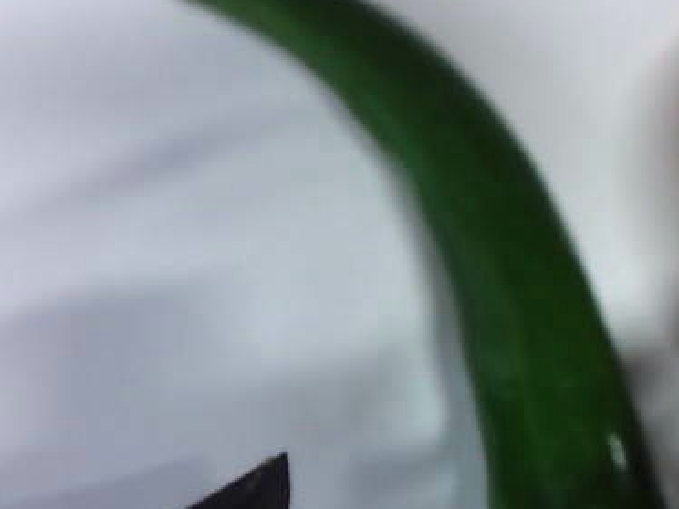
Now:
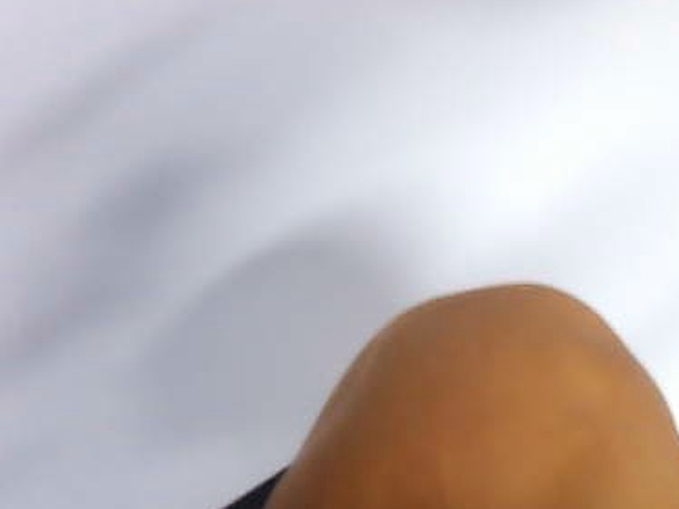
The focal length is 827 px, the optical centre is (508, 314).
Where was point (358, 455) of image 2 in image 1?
moved
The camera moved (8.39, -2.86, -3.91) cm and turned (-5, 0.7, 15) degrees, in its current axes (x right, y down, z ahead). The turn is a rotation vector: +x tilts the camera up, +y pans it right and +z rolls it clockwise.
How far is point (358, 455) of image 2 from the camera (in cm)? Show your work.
Match in image 1: it moved, so can't triangulate
Depth by eye ≈ 8.7 cm
